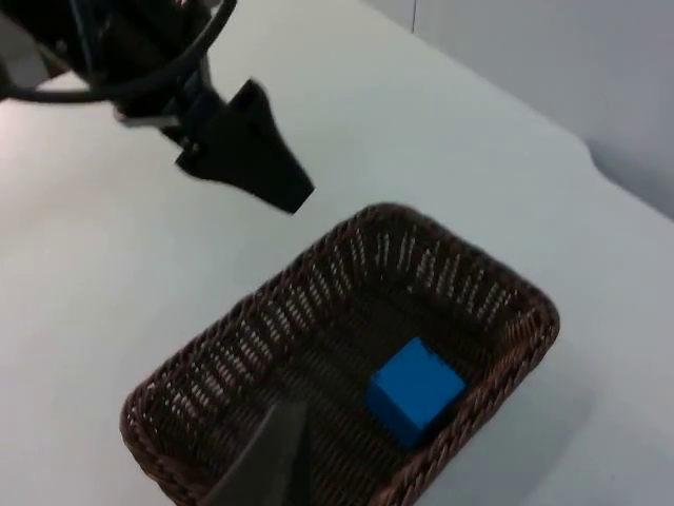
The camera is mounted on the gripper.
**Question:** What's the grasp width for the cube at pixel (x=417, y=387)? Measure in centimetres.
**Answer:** 6.3cm, roughly.

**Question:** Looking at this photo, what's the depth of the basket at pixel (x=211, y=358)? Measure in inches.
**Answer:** The depth is 18.9in.

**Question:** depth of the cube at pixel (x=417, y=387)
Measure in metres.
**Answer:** Estimated at 0.452m.

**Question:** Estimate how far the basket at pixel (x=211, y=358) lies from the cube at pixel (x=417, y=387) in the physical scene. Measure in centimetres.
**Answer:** Just about 15.4cm.

